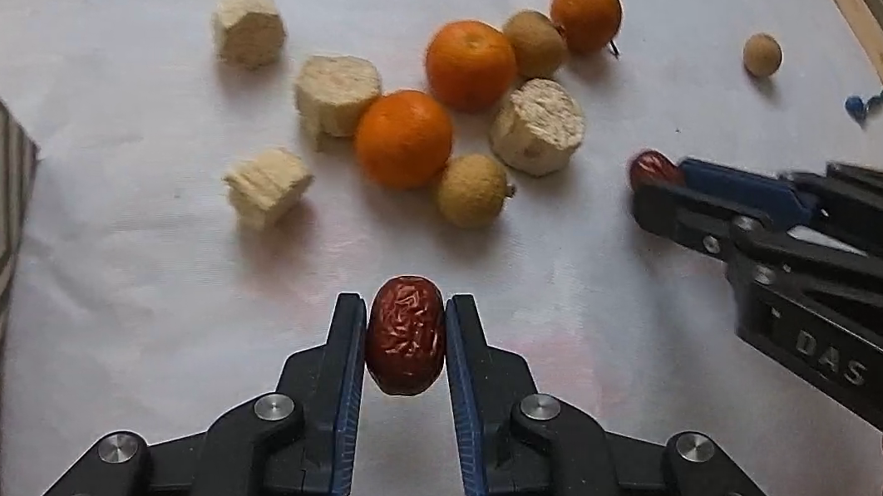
Input: When swapping the smaller chunk located at (267, 185) and the round chunk located at (540, 122), which object travels toward the left of the frame: the smaller chunk located at (267, 185) or the round chunk located at (540, 122)?
Output: the round chunk
Input: Would it be false to say the smaller chunk located at (267, 185) is to the left of the round chunk located at (540, 122) from the camera's view?
Output: no
